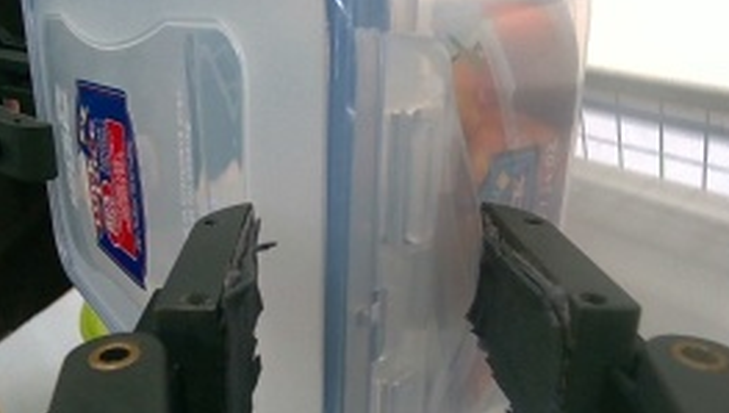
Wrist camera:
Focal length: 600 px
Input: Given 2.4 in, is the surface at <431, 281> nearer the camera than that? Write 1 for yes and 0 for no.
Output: 0
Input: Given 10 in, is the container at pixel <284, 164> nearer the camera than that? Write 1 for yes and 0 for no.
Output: 1
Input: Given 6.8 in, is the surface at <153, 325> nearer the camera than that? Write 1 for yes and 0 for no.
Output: 1
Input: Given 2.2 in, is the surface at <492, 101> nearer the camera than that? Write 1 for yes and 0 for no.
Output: 0
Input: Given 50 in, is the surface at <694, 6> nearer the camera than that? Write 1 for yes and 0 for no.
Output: 1
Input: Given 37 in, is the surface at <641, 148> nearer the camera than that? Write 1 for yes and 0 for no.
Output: 1
